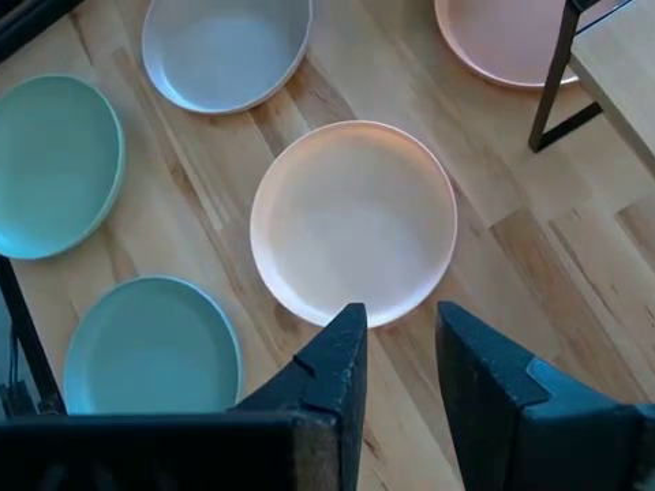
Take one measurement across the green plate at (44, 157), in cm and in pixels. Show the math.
Actual span ≈ 19.8 cm
Opposite edges: (0, 253), (85, 84)
Apparent span = sqrt((85 - 0)^2 + (253 - 84)^2) = 189 px
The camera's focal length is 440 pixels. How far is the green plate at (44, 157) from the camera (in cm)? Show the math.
Distance = focal length * actual span / apparent span = 440 * 19.8 / 189 = 46.1 cm
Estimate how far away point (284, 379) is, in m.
0.07
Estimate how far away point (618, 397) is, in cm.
35.0
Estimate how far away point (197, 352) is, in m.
0.42
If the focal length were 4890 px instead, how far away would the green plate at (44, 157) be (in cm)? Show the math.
Distance = focal length * actual span / apparent span = 4890 * 19.8 / 189 = 512.3 cm
